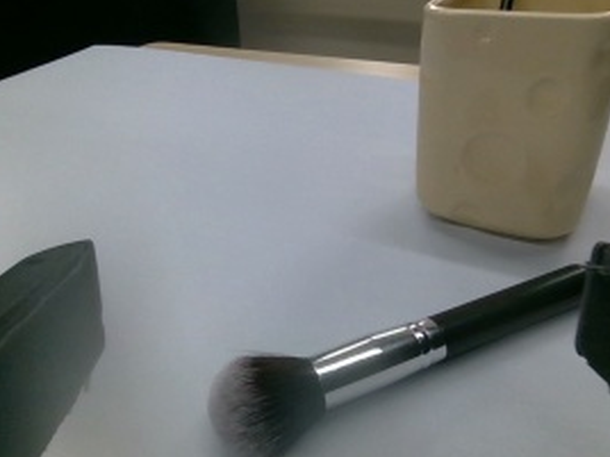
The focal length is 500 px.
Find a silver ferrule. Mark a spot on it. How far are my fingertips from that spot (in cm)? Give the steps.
Where the fingertips would meet: pixel (331, 252), depth ≈ 11.2 cm
Silver ferrule: pixel (376, 360), depth ≈ 17.8 cm
Ahead = object depth − fingertip depth = 17.8 − 11.2 = 6.6 cm
Right of the fingertips ≈ 2.1 cm
Down from the fingertips ≈ 4.3 cm
Straight-line distance = √(ahead² + right² + down²) = √(6.6² + 2.1² + 4.3²) = 8.2 cm
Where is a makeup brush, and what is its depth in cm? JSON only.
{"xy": [274, 392], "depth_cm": 16.3}
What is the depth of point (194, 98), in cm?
46.6
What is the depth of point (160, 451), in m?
0.17
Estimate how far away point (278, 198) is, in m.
0.30
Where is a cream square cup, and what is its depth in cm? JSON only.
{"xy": [520, 64], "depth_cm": 19.8}
